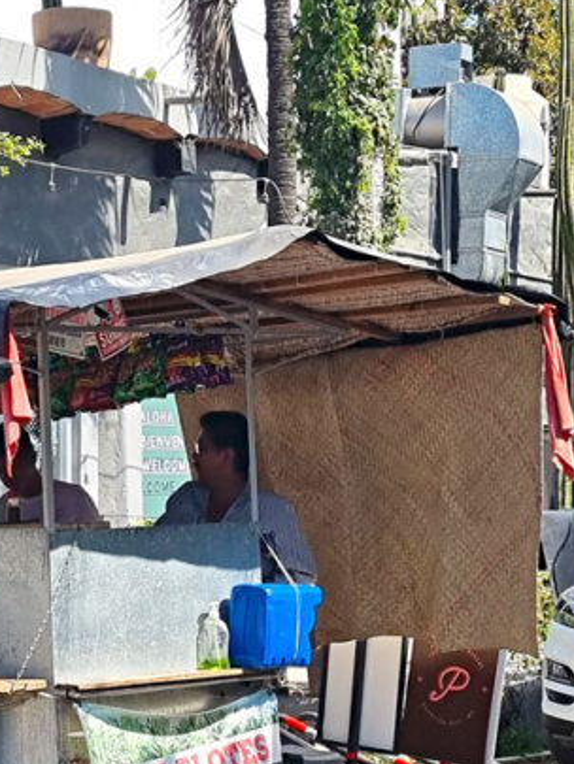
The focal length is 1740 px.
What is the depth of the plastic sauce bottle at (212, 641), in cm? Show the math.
Edges: (214, 604), (213, 670)
Actual size ≈ 26.2 cm
Size in pixels = √((214 - 213)² + (670 - 604)²) = 66 px
Distance from the camera = focal length × actual size / size in pixels = 1740 × 26.2 / 66 = 690.7 cm
